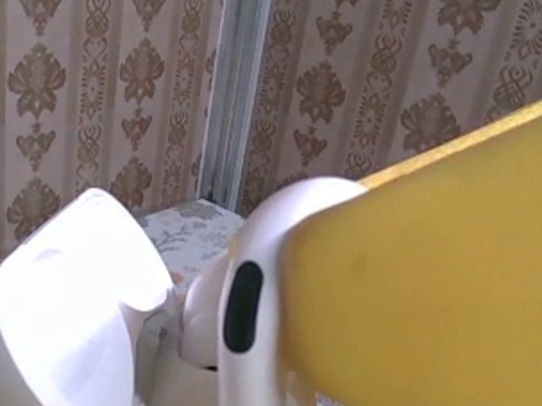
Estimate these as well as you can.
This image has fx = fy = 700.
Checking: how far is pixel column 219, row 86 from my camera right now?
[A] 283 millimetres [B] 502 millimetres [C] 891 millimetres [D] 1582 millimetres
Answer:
C
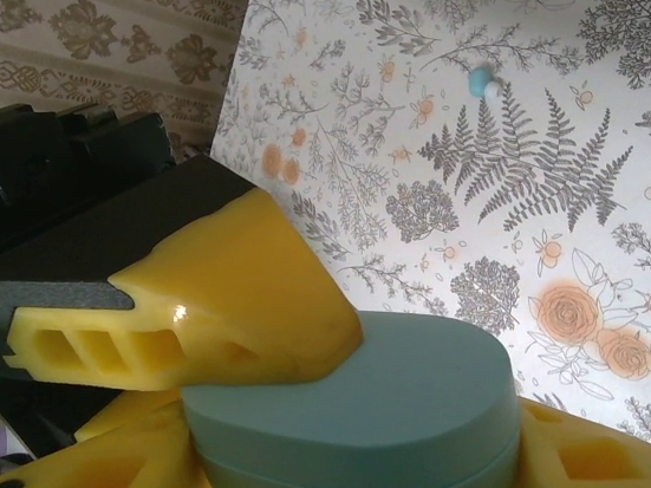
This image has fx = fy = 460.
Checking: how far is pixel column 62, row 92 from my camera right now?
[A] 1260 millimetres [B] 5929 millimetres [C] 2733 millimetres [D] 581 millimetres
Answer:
D
